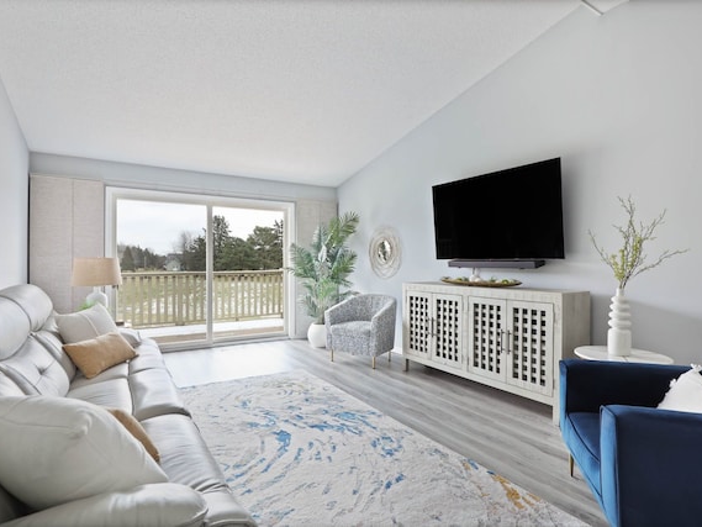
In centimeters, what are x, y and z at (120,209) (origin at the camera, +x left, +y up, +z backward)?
(274, 64, -462)

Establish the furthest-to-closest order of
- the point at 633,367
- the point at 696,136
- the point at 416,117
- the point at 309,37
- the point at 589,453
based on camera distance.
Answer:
1. the point at 416,117
2. the point at 309,37
3. the point at 696,136
4. the point at 633,367
5. the point at 589,453

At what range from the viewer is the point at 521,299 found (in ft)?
9.85

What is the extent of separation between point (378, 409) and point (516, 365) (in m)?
1.11

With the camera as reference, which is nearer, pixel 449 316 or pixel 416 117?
pixel 449 316

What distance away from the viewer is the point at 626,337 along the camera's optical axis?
241cm

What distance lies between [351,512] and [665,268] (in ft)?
8.03

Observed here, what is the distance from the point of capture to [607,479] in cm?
132

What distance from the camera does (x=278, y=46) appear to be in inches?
117

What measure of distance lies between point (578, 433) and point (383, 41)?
9.45 feet

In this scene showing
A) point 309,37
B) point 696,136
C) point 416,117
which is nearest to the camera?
point 696,136

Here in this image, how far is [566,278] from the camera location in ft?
10.3

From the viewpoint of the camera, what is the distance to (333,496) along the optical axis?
185 centimetres

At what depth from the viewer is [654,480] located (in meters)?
1.25

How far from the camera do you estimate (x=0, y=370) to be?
1.57m

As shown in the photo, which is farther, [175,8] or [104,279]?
[104,279]

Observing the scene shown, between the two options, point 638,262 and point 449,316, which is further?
point 449,316

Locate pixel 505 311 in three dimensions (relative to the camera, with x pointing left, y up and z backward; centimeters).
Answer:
(-120, -38, -311)

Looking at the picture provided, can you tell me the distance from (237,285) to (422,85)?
11.6 feet

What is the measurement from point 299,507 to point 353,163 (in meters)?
4.19

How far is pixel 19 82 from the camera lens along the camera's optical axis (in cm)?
305

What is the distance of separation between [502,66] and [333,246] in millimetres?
2791

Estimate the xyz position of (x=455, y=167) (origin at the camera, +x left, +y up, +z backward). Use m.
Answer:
(-1.06, 0.98, -4.02)
